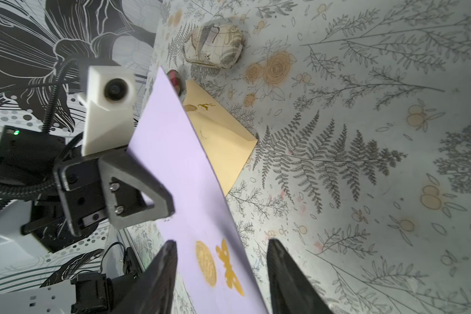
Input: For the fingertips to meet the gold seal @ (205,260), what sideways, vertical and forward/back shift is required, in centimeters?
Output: left 1; down 4; forward 2
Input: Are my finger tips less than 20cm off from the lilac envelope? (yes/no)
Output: yes
